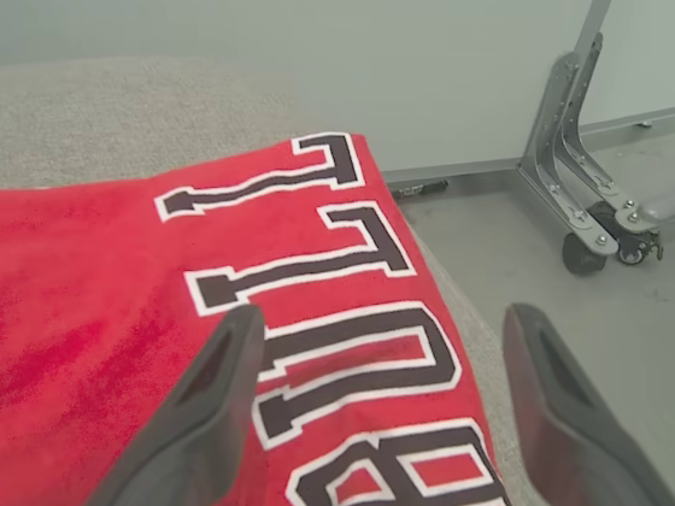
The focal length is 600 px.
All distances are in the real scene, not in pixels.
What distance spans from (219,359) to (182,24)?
24.04 inches

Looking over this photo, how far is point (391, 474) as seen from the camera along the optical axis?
14.1cm

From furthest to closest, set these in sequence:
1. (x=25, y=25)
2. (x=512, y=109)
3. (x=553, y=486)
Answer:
(x=512, y=109) → (x=25, y=25) → (x=553, y=486)

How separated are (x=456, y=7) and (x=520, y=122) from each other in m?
0.25

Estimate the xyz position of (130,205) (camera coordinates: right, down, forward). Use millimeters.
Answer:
(-53, -12, 155)

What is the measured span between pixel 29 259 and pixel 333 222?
72 millimetres

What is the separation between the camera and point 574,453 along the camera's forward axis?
75mm

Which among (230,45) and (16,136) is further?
(230,45)

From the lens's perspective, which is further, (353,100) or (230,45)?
(353,100)

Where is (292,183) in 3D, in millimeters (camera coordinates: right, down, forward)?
(-13, -20, 167)

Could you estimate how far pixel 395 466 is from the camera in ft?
0.46

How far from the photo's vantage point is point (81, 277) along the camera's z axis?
0.13m

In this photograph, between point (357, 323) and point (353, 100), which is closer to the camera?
point (357, 323)

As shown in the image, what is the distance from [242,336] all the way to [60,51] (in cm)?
60.6

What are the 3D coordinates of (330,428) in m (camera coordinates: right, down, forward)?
(-0.002, 0.041, 0.138)

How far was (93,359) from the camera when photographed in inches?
4.84

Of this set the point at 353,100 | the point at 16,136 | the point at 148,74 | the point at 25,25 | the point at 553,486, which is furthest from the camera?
the point at 353,100

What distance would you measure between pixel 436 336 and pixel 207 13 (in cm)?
57.7

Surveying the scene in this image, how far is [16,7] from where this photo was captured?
564 millimetres

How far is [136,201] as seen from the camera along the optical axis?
0.16 metres

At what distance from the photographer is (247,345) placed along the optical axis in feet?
0.31

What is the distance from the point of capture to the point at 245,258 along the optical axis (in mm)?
147
